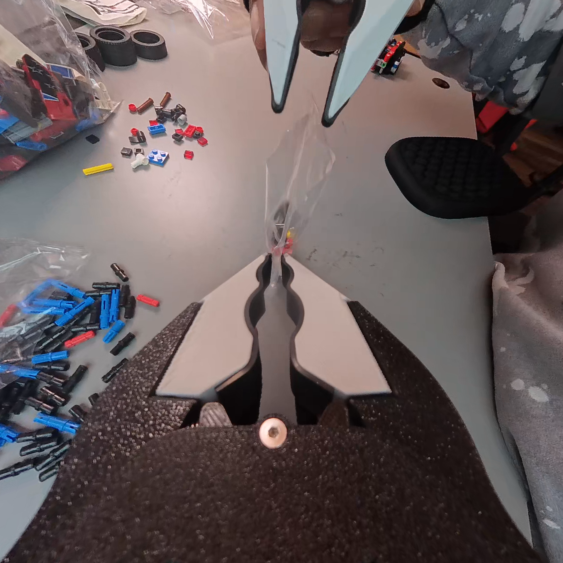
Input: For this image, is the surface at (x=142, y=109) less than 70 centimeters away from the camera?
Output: Yes.
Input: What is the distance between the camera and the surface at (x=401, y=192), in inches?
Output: 11.2 inches.
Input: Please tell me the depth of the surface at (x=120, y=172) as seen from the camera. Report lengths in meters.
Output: 0.221 meters.
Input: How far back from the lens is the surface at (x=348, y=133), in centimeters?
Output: 31.9 centimeters.
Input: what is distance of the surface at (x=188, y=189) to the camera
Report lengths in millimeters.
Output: 227 millimeters.
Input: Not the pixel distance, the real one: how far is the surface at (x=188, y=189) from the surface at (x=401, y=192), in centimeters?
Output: 24.1 centimeters.
